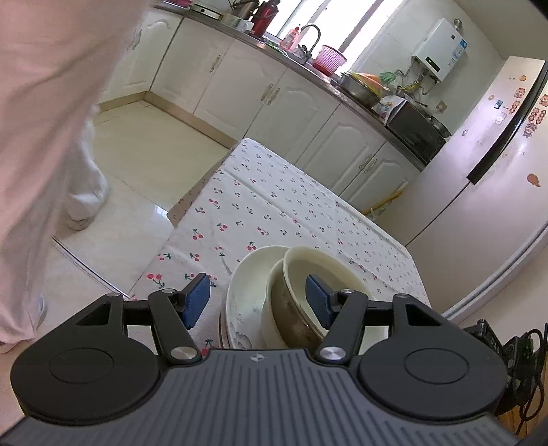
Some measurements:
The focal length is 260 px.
how far away is the fridge near (480, 165) from the pink basket near (329, 60) Answer: 48.3 inches
Between the pink basket near (329, 60) and the cherry-print tablecloth near (267, 206), which is at greater depth? Answer: the pink basket
Would you say the fridge near (480, 165) lies more than 11 inches from where the camera is? (yes/no) Answer: yes
Estimate how far the cherry-print tablecloth near (267, 206) lies from the surface at (145, 21) in the physical scene. Answer: 50.3 inches
From the viewpoint of this shot, is the surface at (128, 109) under 70 inches away? (yes/no) Answer: yes
Can you tell me whether the surface at (196, 391) or the surface at (104, 122) is closer to the camera? Answer: the surface at (196, 391)
